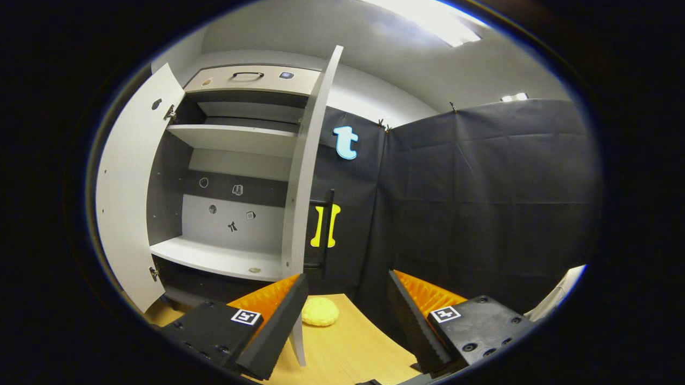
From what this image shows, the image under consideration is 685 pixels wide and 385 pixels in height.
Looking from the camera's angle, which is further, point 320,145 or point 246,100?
point 320,145

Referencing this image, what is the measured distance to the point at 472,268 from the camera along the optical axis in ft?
1.884

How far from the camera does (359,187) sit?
1170 mm

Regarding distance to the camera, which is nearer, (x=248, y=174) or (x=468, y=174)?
(x=248, y=174)

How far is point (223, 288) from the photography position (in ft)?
1.644

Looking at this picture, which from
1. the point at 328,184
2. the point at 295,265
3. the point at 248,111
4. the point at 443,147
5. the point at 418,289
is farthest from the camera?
the point at 328,184

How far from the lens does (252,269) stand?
0.417m

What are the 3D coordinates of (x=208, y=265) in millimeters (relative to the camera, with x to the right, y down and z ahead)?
(-391, 237, 347)

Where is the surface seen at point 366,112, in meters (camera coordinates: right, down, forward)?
(0.211, -0.805, 1.370)

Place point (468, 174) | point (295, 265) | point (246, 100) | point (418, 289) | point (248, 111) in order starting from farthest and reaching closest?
point (468, 174) → point (248, 111) → point (246, 100) → point (295, 265) → point (418, 289)

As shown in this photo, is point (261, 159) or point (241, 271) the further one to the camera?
point (261, 159)

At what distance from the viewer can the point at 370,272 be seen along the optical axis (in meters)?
1.101

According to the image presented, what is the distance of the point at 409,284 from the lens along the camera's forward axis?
106 mm

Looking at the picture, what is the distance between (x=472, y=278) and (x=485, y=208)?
391mm

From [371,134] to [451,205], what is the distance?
84.9 centimetres

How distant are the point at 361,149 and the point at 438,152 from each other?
1.785 ft

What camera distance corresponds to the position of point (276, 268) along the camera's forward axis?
468 mm

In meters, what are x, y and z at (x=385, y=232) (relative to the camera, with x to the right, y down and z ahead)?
(0.288, 0.303, 1.086)

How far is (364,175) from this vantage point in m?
1.193

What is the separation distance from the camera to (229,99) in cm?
41.5

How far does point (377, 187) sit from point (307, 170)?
109.2 centimetres

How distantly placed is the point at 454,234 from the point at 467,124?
70.1 centimetres

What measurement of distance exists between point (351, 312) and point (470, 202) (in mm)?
859
